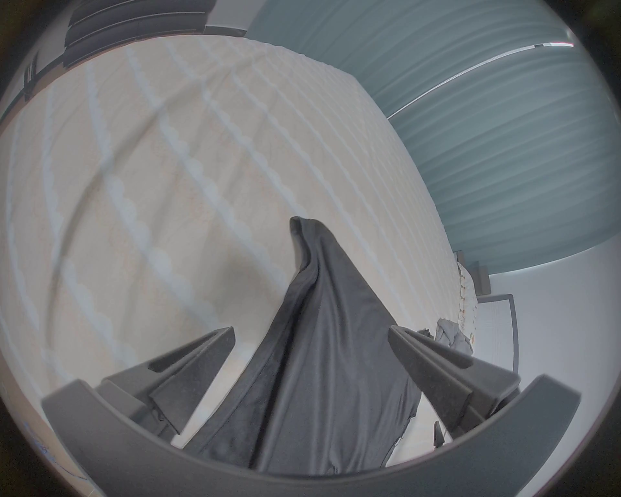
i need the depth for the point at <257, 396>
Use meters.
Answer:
0.122
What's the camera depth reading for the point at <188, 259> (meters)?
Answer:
0.124
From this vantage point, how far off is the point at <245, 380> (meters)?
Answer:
0.122
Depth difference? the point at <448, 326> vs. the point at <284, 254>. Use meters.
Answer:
0.272
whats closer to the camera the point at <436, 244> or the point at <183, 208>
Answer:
point at <183, 208>
